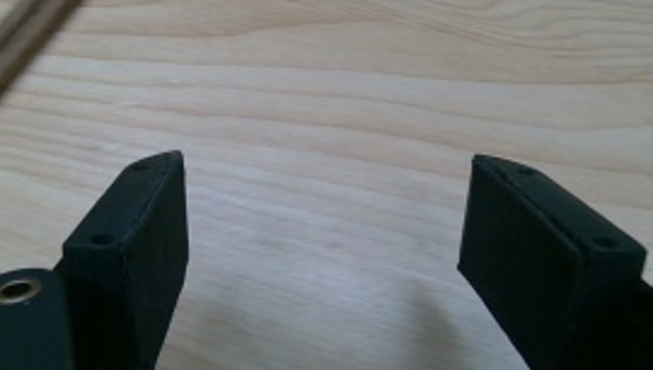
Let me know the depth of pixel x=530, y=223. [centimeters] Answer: approximately 7.9cm
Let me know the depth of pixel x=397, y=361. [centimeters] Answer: approximately 11.3cm
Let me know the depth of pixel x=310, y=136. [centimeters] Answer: approximately 14.3cm
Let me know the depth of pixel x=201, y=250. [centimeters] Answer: approximately 12.3cm
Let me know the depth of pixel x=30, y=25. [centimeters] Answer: approximately 15.7cm
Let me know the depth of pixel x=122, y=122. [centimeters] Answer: approximately 14.2cm
